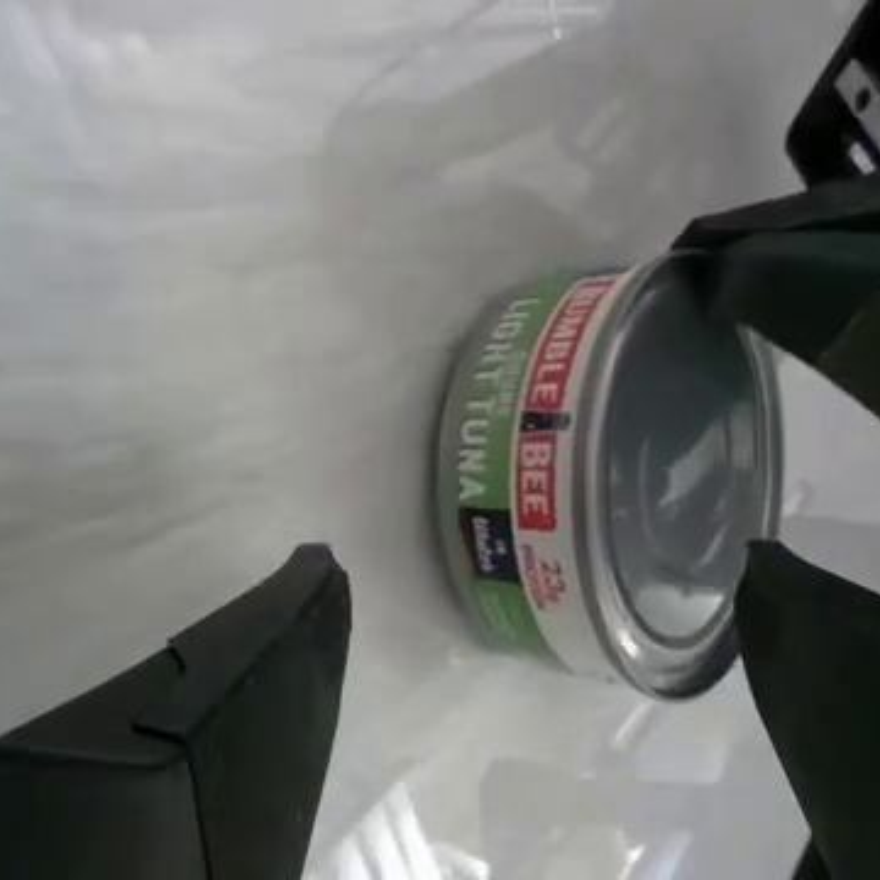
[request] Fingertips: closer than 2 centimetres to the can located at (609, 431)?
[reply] no
